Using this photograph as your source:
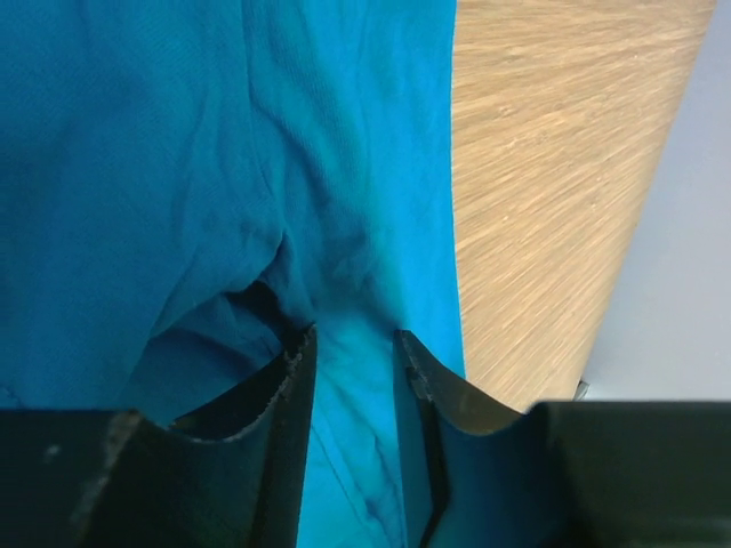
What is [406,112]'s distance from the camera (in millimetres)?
122

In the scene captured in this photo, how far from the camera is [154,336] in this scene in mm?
96

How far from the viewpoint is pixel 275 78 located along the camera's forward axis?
0.310ft

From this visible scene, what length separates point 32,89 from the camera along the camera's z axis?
0.072 metres

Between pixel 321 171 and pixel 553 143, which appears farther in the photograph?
pixel 553 143

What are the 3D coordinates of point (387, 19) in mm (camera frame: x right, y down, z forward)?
(5, -61, 105)

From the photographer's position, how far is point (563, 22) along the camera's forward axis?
0.658 feet

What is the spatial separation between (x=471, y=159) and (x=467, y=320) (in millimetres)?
98

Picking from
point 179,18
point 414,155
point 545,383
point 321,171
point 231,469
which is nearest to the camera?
point 231,469

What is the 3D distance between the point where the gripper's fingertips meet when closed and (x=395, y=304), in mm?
16

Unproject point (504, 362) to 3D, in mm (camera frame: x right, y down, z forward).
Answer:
(102, 64, 333)

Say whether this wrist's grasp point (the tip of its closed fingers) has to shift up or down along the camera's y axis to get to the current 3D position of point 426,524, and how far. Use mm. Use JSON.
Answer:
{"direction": "down", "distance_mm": 27}

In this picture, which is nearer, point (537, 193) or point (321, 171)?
point (321, 171)

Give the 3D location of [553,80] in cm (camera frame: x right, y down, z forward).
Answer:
(9.0, -9.5, 21.5)

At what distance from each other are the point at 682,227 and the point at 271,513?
583mm

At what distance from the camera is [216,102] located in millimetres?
89

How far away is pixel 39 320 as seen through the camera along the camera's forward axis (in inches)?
3.30

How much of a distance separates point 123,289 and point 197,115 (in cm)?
3.7

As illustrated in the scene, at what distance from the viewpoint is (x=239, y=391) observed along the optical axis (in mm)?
89

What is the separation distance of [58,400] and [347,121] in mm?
86

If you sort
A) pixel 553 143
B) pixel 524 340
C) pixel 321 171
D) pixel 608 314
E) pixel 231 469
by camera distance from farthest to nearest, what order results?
pixel 608 314
pixel 524 340
pixel 553 143
pixel 321 171
pixel 231 469

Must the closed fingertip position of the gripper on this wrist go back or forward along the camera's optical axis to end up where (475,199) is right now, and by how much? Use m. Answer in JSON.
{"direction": "forward", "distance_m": 0.055}

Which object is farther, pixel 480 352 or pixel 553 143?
pixel 480 352

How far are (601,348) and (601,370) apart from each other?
41 millimetres

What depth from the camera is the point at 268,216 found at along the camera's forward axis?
0.343 ft

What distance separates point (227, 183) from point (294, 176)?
0.060 ft

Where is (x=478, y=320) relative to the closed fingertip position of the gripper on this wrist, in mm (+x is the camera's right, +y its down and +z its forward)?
(69, 7, 113)
